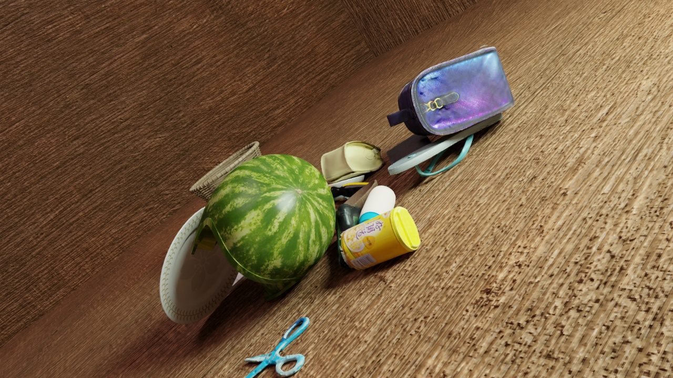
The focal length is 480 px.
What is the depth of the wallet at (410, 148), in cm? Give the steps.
Edges: (388, 157), (427, 136)
Physical size ≈ 9.7 cm
Size in the image = √((427 - 388)² + (157 - 136)²) = 44 px
Depth = focal length · physical size / size in the image = 480 · 9.7 / 44 = 105.8 cm
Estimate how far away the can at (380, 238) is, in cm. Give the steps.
Edges: (340, 253), (416, 225)
Physical size ≈ 12.0 cm
Size in the image = √((416 - 340)² + (253 - 225)²) = 81 px
Depth = focal length · physical size / size in the image = 480 · 12.0 / 81 = 71.1 cm
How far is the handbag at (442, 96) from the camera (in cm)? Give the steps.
Edges: (387, 118), (505, 76)
Physical size ≈ 24.5 cm
Size in the image = √((505 - 387)² + (118 - 76)²) = 125 px
Depth = focal length · physical size / size in the image = 480 · 24.5 / 125 = 94.1 cm
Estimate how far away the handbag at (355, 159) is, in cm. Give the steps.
Edges: (321, 167), (380, 149)
Physical size ≈ 14.9 cm
Size in the image = √((380 - 321)² + (167 - 149)²) = 62 px
Depth = focal length · physical size / size in the image = 480 · 14.9 / 62 = 115.4 cm
